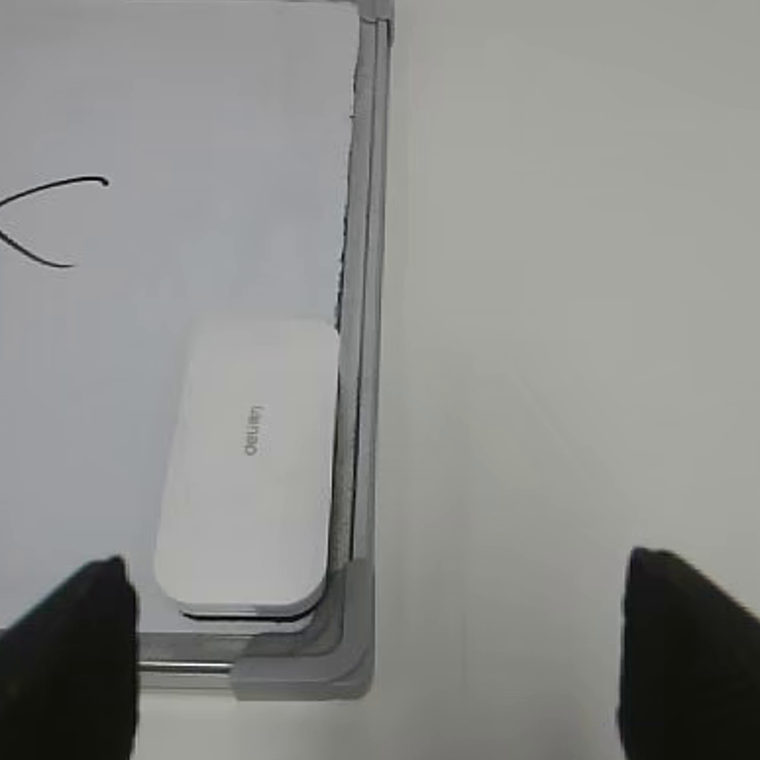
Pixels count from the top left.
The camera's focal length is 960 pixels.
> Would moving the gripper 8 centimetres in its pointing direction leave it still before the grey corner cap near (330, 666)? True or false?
True
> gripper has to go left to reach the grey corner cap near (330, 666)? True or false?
True
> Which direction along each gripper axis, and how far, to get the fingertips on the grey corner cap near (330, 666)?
Left: 1.3 centimetres, down: 13.9 centimetres, forward: 16.5 centimetres
